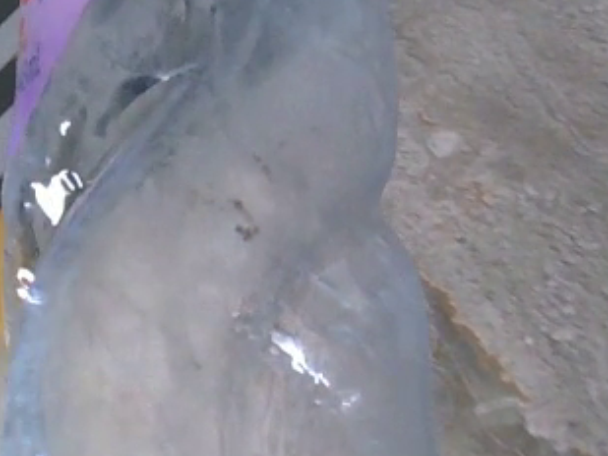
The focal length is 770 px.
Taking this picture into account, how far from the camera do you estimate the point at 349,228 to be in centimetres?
7.6

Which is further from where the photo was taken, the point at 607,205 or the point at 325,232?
the point at 607,205

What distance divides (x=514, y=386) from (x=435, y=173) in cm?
8.0

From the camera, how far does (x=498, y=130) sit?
26.2 centimetres

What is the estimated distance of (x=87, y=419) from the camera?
0.205ft

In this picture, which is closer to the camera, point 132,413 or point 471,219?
point 132,413

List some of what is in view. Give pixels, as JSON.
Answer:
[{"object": "clear bottle", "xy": [209, 203]}]

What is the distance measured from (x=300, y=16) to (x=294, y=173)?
0.020 meters

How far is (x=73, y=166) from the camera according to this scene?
0.075 meters

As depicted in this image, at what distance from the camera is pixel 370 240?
0.253 ft

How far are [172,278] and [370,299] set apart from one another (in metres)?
0.019

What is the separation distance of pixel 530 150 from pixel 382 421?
20.1 centimetres

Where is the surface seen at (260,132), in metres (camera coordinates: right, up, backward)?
(-0.004, 0.009, -0.076)

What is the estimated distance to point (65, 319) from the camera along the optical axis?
0.220ft

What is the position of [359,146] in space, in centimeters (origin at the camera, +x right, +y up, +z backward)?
(0.6, 0.8, -8.2)

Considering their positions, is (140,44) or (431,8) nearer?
(140,44)

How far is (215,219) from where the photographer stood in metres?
0.070

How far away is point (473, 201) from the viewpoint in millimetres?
254
